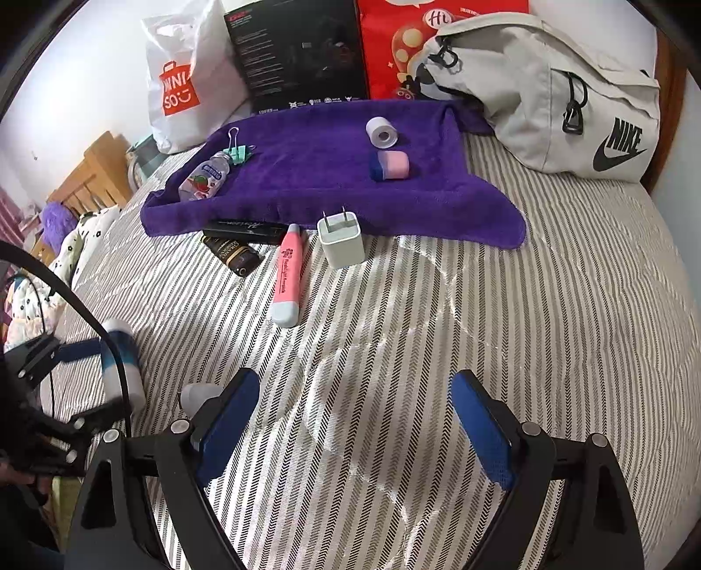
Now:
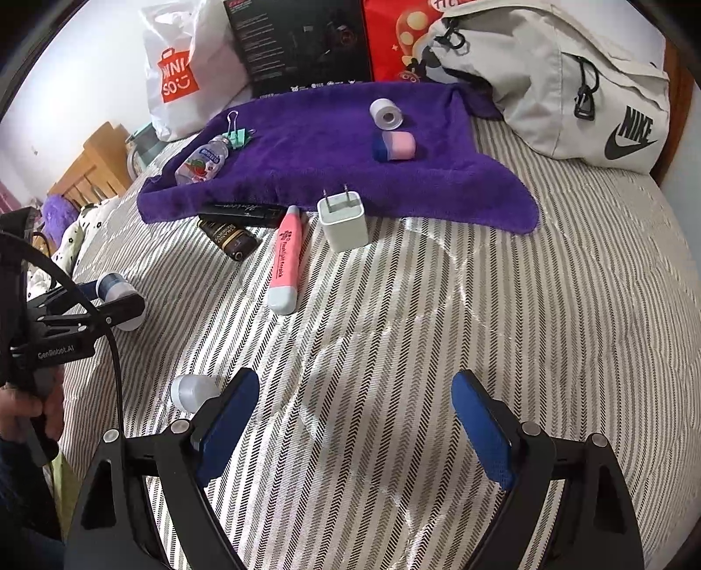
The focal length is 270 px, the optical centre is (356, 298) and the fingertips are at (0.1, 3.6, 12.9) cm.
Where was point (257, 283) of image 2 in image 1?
[261, 298]
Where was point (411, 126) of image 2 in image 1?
[405, 145]
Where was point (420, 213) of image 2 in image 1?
[413, 232]
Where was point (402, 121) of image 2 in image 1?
[396, 139]
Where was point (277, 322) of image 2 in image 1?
[281, 334]
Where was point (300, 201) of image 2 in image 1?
[300, 220]
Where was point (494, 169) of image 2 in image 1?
[484, 190]
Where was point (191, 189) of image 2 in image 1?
[195, 206]
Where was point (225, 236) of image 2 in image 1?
[229, 252]
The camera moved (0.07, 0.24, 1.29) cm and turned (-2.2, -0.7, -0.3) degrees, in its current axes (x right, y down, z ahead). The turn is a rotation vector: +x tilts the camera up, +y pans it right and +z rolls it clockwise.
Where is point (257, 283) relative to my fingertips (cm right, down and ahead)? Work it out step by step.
In image 1: (261, 298)
Lens distortion: small
Corrected for the turn = (261, 298) rotated by (2.2, 0.7, 0.3) degrees = (265, 287)
Disparity in x = 265 - 257 = 8 px, too small to triangulate
Estimated depth ≈ 17.1 cm
Right of the camera ≈ -6.5 cm
Down from the camera ≈ -1.0 cm
Offset = (right, down, depth) - fingertips = (-6.5, -1.0, 17.1) - (0.1, 3.6, 12.9) = (-6.6, -4.6, 4.2) cm
Between the fingers? no
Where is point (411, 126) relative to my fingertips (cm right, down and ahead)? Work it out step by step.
In image 1: (405, 145)
Lens distortion: too large to triangulate
Estimated depth ≈ 23.6 cm
Right of the camera ≈ 5.8 cm
Down from the camera ≈ -17.9 cm
Offset = (right, down, depth) - fingertips = (5.8, -17.9, 23.6) - (0.1, 3.6, 12.9) = (5.7, -21.5, 10.7) cm
Between the fingers? no
